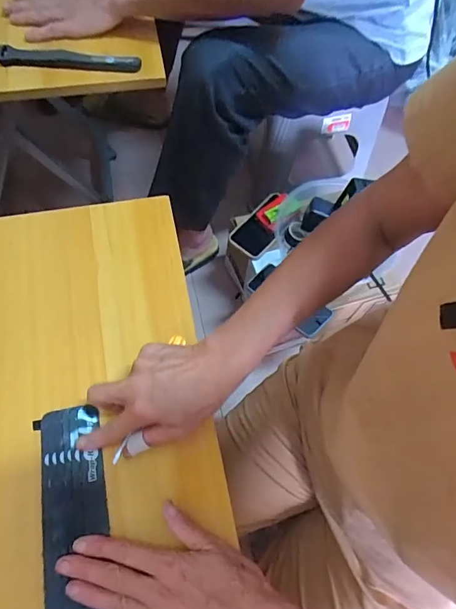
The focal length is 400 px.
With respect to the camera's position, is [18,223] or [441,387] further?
[18,223]

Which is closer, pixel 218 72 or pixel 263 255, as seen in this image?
pixel 218 72

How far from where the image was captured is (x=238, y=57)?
1.962ft

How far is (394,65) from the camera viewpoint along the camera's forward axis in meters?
0.77

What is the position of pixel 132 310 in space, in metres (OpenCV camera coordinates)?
(-0.102, 0.008, 0.413)

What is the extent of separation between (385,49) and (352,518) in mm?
750

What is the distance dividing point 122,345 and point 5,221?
0.21m

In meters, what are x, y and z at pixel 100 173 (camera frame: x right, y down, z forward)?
(-0.380, -0.379, 1.186)

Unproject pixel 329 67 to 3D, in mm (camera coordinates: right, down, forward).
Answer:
(160, -382, 710)

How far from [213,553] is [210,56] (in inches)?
23.94

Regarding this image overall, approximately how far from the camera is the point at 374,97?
0.84 m

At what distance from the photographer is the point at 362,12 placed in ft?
2.36

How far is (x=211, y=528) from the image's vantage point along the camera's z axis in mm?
323

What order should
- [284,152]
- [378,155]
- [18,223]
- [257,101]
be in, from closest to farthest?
[18,223]
[257,101]
[284,152]
[378,155]

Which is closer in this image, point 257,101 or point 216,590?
point 216,590

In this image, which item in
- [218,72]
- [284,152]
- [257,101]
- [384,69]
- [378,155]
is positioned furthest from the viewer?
[378,155]

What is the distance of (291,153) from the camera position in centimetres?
102.0

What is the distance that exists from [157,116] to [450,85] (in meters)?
1.01

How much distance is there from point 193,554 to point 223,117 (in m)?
0.61

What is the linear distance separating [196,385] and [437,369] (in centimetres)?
17.1

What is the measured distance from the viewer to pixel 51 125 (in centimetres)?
104.0

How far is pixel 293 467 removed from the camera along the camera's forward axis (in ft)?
1.52

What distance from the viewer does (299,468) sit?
0.47 metres
